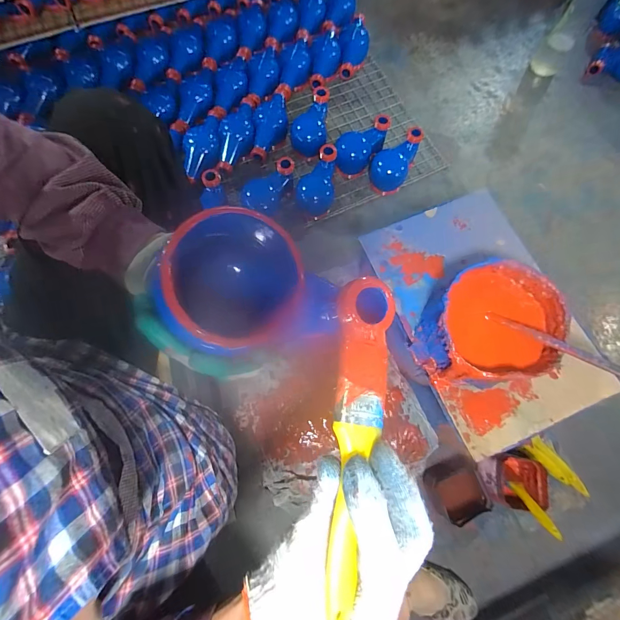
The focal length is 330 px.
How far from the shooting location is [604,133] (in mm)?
905

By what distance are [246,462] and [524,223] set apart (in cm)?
88.9

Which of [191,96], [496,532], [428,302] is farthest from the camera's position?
[191,96]

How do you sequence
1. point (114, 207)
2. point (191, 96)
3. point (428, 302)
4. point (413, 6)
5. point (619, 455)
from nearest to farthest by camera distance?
point (114, 207)
point (428, 302)
point (619, 455)
point (191, 96)
point (413, 6)

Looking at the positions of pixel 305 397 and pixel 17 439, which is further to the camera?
pixel 305 397

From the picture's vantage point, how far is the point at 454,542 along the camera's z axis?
0.629 m

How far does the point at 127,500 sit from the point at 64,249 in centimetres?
23.0

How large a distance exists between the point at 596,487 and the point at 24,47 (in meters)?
1.720

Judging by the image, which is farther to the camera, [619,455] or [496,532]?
[619,455]

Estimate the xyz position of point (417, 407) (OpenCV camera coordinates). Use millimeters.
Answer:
(224, 202, 685)

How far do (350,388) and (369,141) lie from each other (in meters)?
0.786

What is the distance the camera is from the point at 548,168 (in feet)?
2.919

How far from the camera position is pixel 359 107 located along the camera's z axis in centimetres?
94.8

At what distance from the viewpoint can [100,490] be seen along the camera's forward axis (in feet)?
0.727

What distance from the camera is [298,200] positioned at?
79.7 cm

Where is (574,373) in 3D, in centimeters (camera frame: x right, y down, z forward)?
(39.1, 9.4, 48.7)

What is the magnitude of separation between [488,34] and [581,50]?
11.11 inches

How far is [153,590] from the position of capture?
318 mm

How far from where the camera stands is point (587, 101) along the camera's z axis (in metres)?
0.950

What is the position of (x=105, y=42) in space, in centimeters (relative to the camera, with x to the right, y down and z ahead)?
(-56.7, -74.0, 91.2)

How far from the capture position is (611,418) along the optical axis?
73.8 cm

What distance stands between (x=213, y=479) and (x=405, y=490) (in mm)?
281
